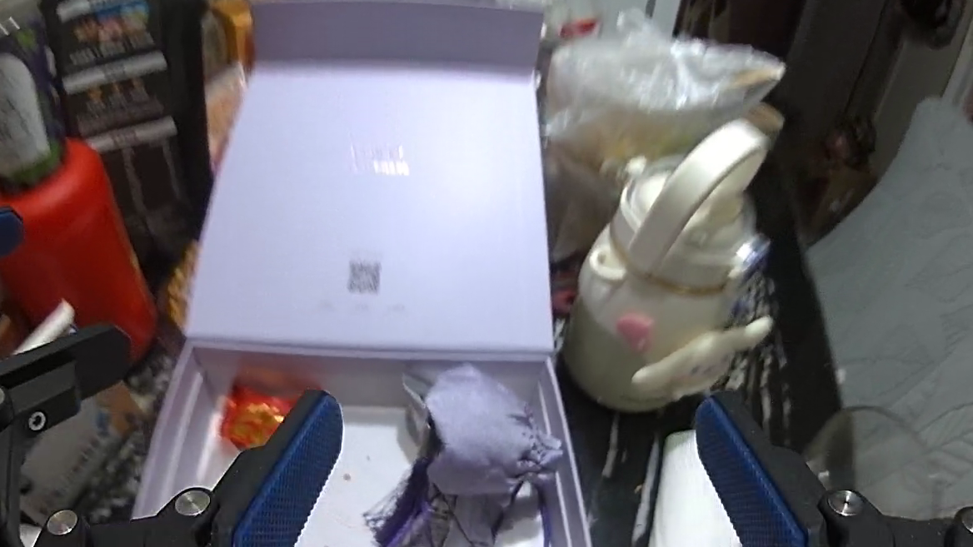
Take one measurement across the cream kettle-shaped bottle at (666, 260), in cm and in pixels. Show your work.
True size: about 14.5 cm
Opposite edges: (666, 158), (668, 404)
Size in the image = sqrt((668 - 666)^2 + (404 - 158)^2) = 246 px
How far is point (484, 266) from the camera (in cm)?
30.9
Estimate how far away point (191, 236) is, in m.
0.35
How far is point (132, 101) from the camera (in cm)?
27.3
